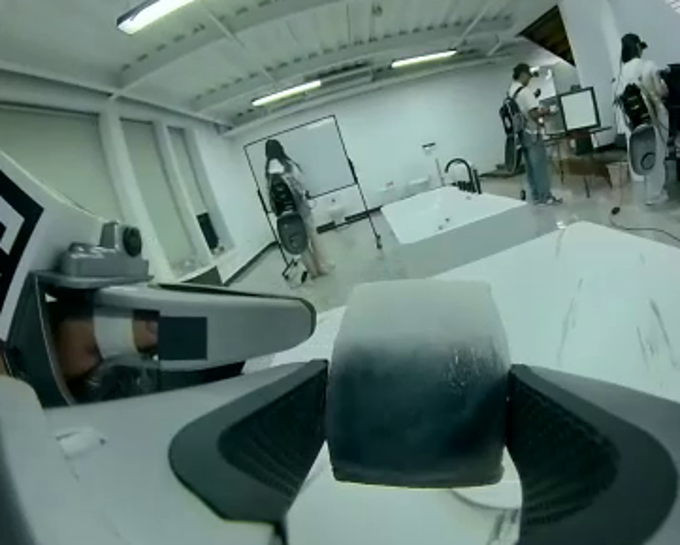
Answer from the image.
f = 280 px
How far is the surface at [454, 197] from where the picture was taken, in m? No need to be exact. 2.1
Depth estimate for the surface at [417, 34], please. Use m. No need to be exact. 3.2
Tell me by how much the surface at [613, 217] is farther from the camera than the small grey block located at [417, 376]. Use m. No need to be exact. 1.6
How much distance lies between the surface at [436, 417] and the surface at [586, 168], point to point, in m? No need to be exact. 4.3
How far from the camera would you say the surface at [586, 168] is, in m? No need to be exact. 2.6
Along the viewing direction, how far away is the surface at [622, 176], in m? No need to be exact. 2.0
